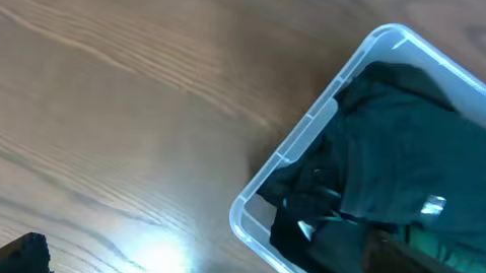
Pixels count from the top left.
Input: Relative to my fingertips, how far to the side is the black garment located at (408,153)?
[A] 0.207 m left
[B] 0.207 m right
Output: [B] 0.207 m right
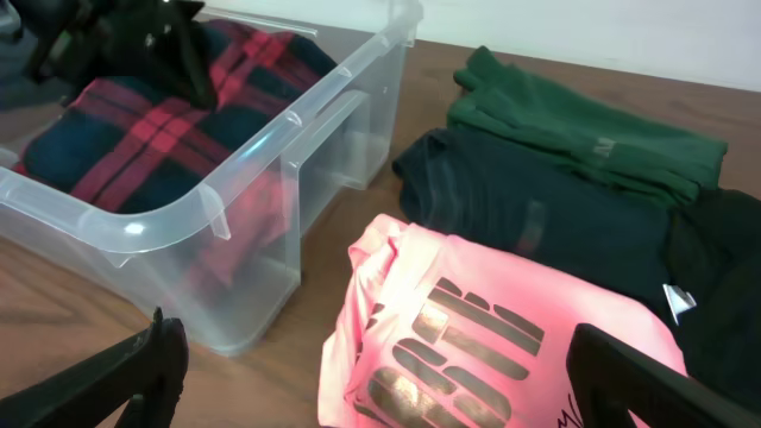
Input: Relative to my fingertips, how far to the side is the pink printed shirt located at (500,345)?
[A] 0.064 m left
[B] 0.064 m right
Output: [B] 0.064 m right
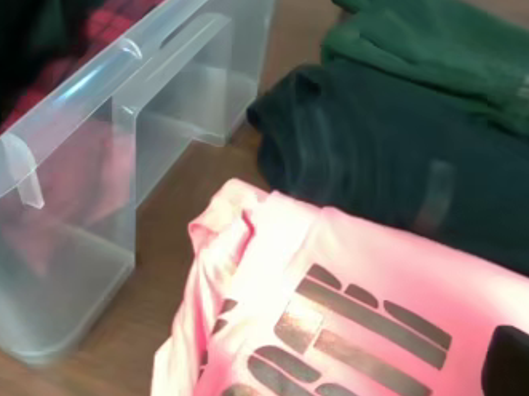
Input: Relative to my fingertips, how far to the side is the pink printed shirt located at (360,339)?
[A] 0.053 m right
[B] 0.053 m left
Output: [A] 0.053 m right
